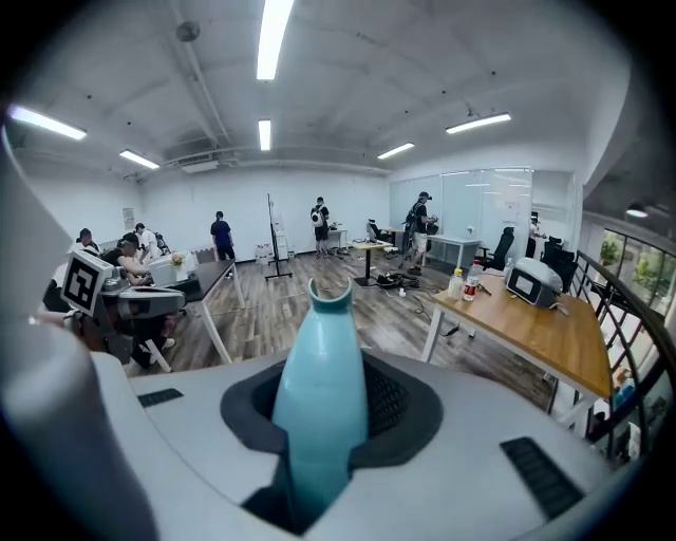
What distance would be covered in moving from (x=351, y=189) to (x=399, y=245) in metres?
2.51

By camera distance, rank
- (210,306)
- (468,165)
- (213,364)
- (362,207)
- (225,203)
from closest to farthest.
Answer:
(213,364)
(210,306)
(468,165)
(225,203)
(362,207)

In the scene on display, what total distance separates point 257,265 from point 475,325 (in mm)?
4710

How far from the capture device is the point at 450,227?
3550 millimetres

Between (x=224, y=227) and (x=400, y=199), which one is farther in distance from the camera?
(x=400, y=199)

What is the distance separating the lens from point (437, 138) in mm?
3156

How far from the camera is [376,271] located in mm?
3467

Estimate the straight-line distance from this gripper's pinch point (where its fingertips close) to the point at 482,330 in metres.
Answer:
0.89

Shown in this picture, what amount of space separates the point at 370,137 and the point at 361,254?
12.148ft

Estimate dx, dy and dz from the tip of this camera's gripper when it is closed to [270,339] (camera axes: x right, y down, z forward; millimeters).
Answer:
(-733, 731, 1511)

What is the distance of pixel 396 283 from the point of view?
261.5 centimetres

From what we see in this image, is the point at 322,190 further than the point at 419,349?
Yes

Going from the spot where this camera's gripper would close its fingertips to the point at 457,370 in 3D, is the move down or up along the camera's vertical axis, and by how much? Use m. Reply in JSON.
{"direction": "down", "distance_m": 0.830}

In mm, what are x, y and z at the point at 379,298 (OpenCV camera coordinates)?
(633, 449, 2360)

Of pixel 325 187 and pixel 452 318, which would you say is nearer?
pixel 452 318

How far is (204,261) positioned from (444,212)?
625.1 centimetres

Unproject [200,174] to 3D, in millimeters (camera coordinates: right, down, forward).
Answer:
(-3939, -2694, 3351)

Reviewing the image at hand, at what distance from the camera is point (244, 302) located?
238.2 cm

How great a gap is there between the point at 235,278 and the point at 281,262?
238.8cm

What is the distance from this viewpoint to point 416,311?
6.452 ft

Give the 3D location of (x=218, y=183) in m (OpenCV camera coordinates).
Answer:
(-3.419, -2.447, 3.637)

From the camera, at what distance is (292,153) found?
3.85m

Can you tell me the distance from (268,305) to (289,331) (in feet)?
2.46

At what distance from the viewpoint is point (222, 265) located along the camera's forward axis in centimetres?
171.6

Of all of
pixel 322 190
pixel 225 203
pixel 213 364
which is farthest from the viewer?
pixel 322 190

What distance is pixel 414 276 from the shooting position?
311.3 cm

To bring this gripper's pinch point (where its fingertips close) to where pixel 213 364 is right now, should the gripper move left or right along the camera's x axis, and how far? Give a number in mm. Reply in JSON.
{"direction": "left", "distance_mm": 1218}
